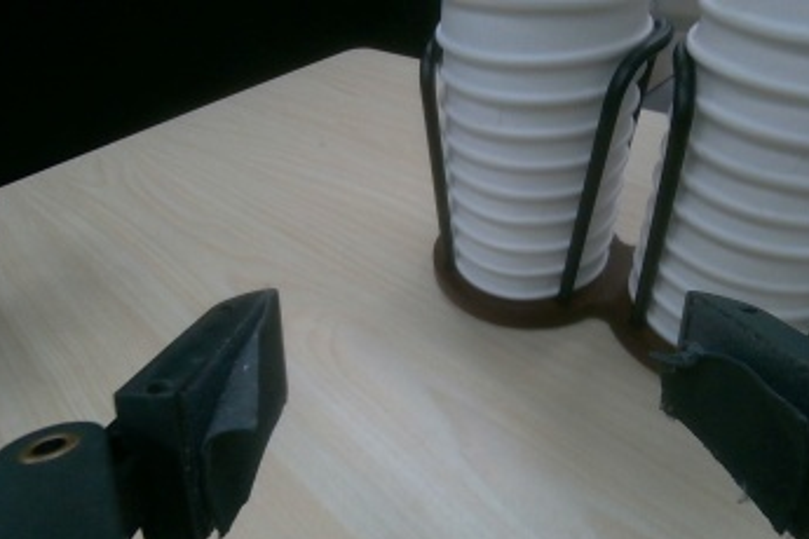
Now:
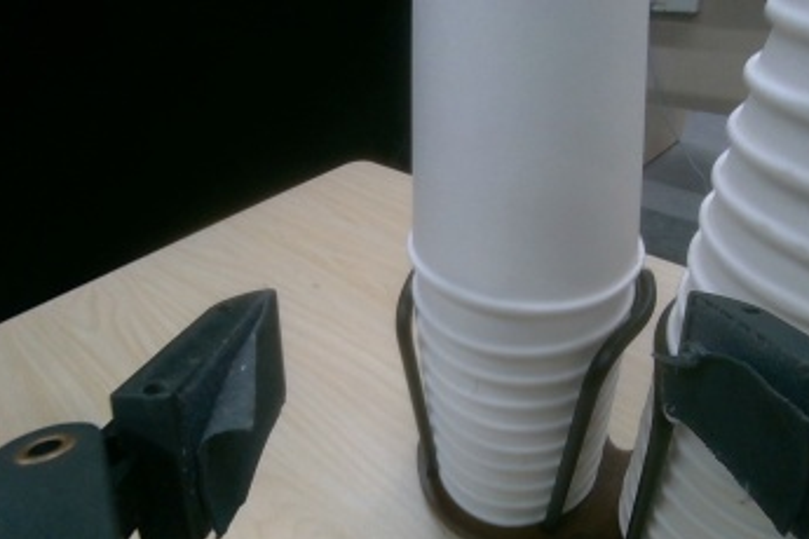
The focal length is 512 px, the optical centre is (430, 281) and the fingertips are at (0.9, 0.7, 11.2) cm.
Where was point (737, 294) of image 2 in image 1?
out of view
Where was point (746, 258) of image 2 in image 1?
out of view
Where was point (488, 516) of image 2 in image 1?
[504, 291]
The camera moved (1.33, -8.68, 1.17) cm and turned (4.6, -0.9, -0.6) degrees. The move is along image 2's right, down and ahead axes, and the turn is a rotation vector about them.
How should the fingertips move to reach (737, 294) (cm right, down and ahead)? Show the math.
Same point in image 1: out of view, so can't triangulate
Depth by eye: about 13.4 cm
Right of the camera = (x - centre x) * depth / focal length = (737 - 430) * 13.4 / 512 = 8.0 cm
Down from the camera = (y - centre y) * depth / focal length = (294 - 281) * 13.4 / 512 = 0.3 cm
From the fingertips = (right, down, depth) - fingertips = (8.0, 0.3, 13.4) - (0.9, 0.7, 11.2) = (7.1, -0.4, 2.2) cm
Between the fingers? no
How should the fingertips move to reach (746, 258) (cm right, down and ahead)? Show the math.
Same point in image 1: out of view, so can't triangulate
Depth by eye: about 13.0 cm
Right of the camera = (x - centre x) * depth / focal length = (746 - 430) * 13.0 / 512 = 8.0 cm
Down from the camera = (y - centre y) * depth / focal length = (258 - 281) * 13.0 / 512 = -0.6 cm
From the fingertips = (right, down, depth) - fingertips = (8.0, -0.6, 13.0) - (0.9, 0.7, 11.2) = (7.1, -1.3, 1.8) cm
Between the fingers? no
